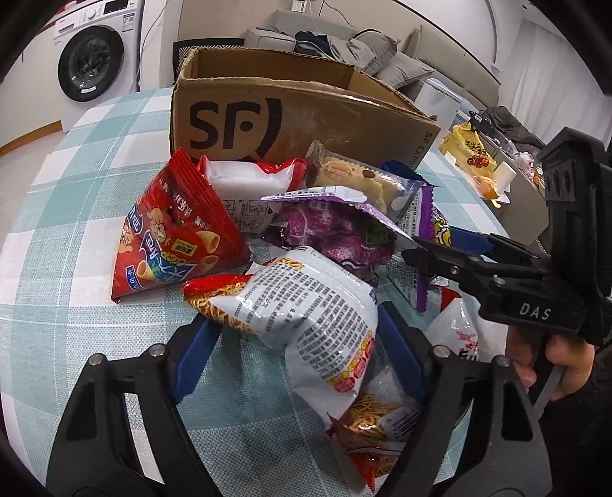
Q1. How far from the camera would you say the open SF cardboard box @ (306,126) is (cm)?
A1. 15.4 cm.

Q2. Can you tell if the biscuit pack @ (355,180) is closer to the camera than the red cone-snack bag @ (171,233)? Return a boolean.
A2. False

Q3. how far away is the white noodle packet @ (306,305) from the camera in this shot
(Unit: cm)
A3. 9.0 cm.

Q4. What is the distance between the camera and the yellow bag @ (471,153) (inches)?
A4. 29.4 in.

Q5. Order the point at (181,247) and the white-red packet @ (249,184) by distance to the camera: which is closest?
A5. The point at (181,247).

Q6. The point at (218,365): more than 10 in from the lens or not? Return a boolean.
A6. False

